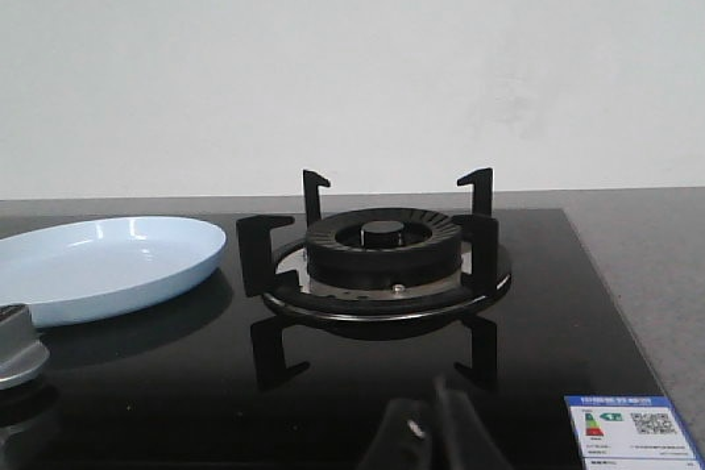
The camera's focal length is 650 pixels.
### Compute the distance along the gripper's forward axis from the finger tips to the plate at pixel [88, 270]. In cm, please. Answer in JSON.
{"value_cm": 34.9}

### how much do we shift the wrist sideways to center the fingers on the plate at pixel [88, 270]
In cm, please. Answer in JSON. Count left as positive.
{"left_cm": 24.6}

